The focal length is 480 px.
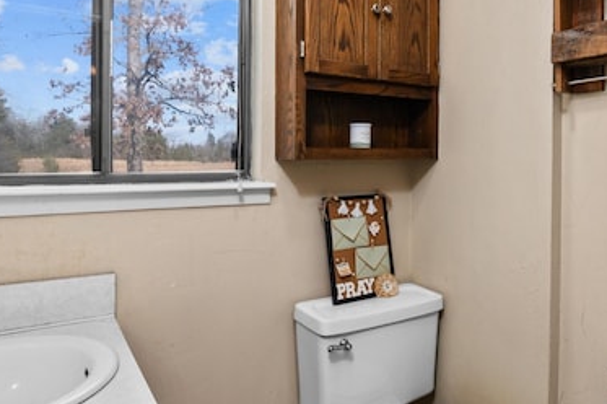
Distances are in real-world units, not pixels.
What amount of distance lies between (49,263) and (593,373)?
5.27 ft

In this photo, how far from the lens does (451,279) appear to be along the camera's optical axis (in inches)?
72.6

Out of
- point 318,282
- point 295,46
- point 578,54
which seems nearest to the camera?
point 578,54

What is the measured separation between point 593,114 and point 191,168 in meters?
1.30

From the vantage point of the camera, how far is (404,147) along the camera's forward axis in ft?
6.48

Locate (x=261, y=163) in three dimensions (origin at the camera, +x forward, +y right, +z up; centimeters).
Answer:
(172, -14, 14)

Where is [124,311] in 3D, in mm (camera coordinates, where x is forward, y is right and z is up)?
(1536, -530, -324)

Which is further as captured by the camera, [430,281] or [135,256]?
[430,281]

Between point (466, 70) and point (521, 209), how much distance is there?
55cm

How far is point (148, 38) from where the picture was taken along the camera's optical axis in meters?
1.59

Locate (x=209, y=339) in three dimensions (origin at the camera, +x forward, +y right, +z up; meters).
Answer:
(1.67, -0.30, -0.45)

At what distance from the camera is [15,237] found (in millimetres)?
1386

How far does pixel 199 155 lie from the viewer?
170 cm

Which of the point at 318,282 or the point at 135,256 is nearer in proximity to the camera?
the point at 135,256

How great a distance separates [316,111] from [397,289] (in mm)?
765

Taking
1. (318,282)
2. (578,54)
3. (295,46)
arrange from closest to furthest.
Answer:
1. (578,54)
2. (295,46)
3. (318,282)

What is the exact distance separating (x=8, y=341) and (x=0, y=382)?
0.30ft

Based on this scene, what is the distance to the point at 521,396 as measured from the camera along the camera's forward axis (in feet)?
5.20

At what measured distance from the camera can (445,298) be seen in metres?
1.88

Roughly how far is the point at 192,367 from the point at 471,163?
3.89ft

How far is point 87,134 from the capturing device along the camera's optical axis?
1.54 meters

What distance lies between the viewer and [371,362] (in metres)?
1.73

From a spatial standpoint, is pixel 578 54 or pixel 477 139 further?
pixel 477 139
